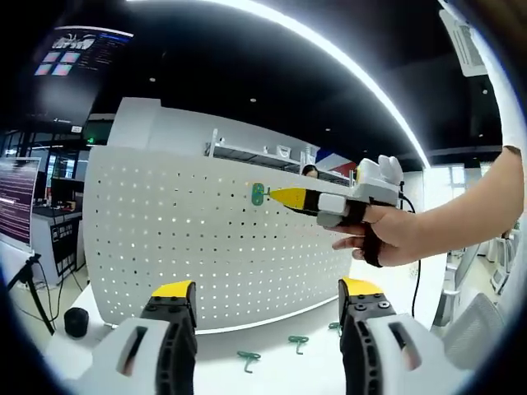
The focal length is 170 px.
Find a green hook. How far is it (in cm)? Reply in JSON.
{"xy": [258, 195], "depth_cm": 34.5}
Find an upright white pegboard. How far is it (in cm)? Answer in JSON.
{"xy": [189, 239], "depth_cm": 28.2}
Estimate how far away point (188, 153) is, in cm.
255.0
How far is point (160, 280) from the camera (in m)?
0.251
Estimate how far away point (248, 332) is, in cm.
31.6
